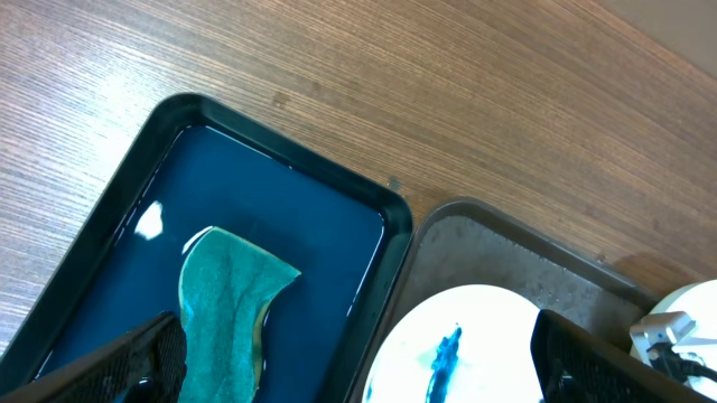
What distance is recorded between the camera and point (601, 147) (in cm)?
36.8

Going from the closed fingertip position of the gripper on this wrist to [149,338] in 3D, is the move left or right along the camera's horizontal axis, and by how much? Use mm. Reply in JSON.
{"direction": "left", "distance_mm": 46}

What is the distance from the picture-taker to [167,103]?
22.4cm

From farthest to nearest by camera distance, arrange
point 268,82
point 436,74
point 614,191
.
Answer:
point 614,191, point 436,74, point 268,82

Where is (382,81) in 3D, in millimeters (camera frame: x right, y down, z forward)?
(20, -105, 312)

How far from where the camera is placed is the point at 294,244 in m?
0.27

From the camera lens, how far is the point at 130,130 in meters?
0.26

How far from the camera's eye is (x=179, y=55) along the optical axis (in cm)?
27.1

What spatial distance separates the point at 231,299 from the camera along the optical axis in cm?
22.9

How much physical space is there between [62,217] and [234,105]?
13.7cm

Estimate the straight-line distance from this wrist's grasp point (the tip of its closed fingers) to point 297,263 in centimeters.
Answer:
18.2

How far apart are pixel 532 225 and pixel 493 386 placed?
14.4cm

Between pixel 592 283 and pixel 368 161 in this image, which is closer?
pixel 368 161

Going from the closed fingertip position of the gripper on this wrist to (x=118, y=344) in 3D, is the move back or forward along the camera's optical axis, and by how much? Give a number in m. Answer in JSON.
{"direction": "back", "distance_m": 0.022}

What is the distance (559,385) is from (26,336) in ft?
0.84

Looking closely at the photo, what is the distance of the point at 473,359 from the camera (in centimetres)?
29.5

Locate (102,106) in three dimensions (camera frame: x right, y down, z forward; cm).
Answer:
(-18.0, -6.7, 25.2)

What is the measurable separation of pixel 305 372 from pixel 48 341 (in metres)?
0.16

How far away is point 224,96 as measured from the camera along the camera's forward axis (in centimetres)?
27.6

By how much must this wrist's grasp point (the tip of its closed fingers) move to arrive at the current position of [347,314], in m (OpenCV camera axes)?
(-0.008, 0.051, 0.180)

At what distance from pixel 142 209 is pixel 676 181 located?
513 mm

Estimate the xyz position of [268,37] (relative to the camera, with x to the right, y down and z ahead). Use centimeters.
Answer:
(-7.3, -13.3, 29.1)

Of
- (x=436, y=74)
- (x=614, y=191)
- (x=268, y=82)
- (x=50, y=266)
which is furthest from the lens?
(x=614, y=191)

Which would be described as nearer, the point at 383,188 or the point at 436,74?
the point at 383,188

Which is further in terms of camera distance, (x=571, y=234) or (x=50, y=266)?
(x=571, y=234)

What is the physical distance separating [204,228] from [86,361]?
0.652 feet

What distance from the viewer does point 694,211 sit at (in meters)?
0.39
